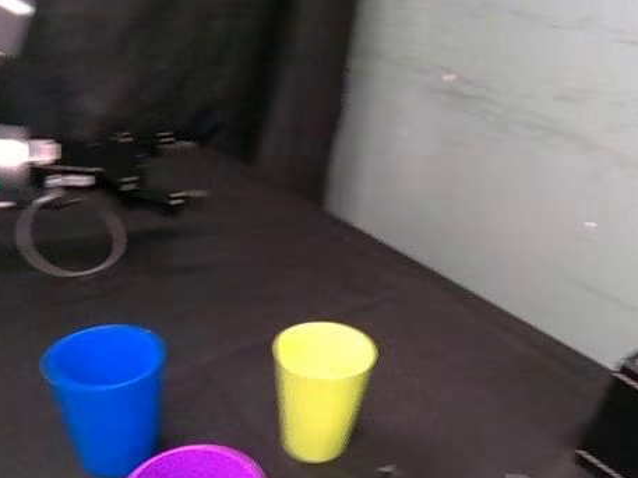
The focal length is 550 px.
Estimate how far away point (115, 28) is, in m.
0.813
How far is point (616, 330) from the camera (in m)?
0.793
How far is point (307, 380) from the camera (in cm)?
33.4
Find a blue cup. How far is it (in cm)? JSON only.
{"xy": [102, 371], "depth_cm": 35.7}
